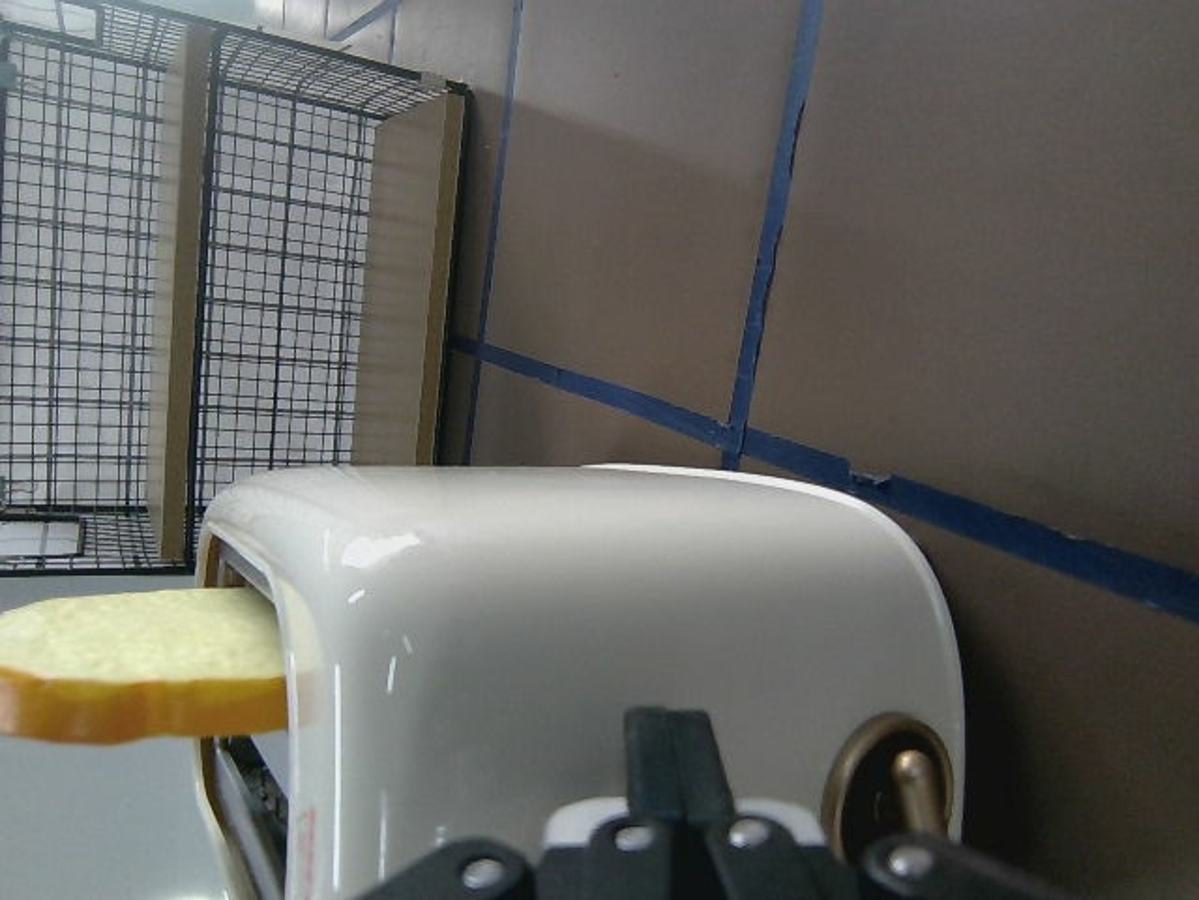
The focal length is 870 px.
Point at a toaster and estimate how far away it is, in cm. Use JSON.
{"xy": [476, 617], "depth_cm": 16.2}
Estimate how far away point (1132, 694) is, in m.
0.19
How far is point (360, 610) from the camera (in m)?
0.16
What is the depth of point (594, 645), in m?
0.17
